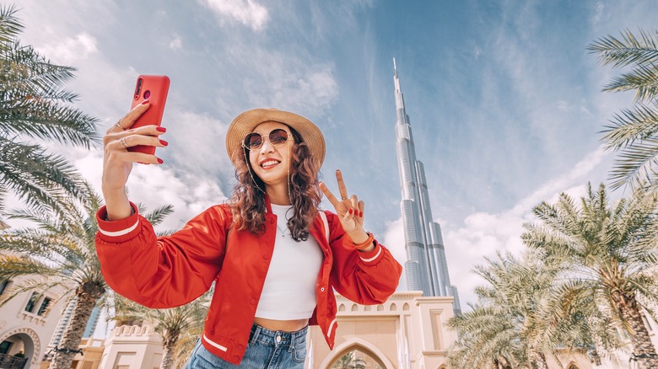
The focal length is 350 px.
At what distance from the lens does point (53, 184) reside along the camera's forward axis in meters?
7.11

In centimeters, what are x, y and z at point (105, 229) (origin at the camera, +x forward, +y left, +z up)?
(106, 68, -14)

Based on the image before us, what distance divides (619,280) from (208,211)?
12349 millimetres

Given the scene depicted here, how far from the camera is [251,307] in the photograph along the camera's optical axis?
4.55 ft

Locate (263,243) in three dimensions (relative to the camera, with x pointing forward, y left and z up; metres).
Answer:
(1.55, 0.29, -0.26)

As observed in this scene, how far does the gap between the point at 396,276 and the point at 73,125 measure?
7685 millimetres

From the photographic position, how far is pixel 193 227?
1517 millimetres

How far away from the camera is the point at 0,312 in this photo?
17.9 meters

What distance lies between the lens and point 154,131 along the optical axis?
107cm

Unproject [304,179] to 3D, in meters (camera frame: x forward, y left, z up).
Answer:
(1.94, 0.14, 0.03)

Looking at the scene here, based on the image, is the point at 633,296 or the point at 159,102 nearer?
the point at 159,102

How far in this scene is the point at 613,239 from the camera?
384 inches

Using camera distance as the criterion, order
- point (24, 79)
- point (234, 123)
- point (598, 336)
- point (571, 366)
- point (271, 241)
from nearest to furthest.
1. point (271, 241)
2. point (234, 123)
3. point (24, 79)
4. point (598, 336)
5. point (571, 366)

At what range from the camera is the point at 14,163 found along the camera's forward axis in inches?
251

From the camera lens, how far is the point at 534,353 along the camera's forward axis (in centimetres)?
1370

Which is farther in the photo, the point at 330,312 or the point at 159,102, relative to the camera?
the point at 330,312

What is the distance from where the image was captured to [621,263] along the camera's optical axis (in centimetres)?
1007

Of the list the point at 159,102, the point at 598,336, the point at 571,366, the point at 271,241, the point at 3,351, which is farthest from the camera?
the point at 571,366

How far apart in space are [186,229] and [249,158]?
25.9 inches

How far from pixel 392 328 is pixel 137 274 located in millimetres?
26668

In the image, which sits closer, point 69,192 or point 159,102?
point 159,102

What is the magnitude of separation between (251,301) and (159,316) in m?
15.2

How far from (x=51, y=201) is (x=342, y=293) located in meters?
8.05
